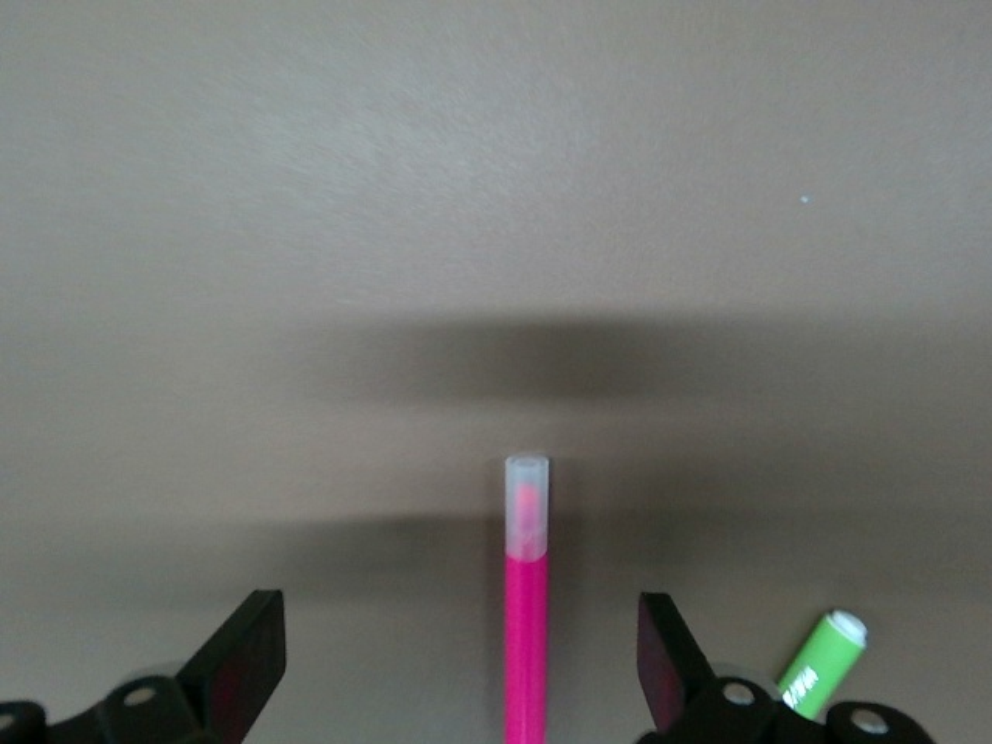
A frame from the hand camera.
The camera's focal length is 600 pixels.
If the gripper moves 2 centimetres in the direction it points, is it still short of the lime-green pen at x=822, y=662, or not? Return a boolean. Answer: True
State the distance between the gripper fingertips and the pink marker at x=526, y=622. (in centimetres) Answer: The distance separating the pink marker at x=526, y=622 from the fingertips is 6.8 centimetres.
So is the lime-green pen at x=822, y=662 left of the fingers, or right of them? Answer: Relative to my fingers, the lime-green pen at x=822, y=662 is on my right.
